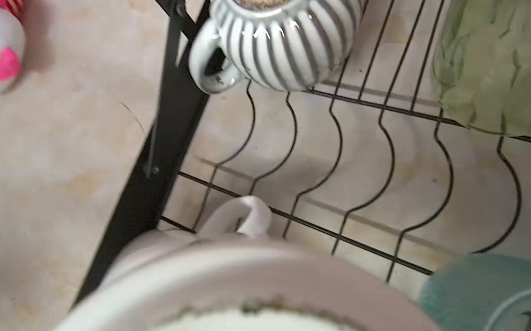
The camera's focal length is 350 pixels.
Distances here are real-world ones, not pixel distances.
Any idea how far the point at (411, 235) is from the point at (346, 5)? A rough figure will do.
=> 138 millimetres.
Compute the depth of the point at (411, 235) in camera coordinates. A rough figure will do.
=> 229 millimetres.
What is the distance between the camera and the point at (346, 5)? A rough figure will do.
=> 211 millimetres.
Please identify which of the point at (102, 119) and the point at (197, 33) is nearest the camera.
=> The point at (197, 33).
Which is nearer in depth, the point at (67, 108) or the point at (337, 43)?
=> The point at (337, 43).
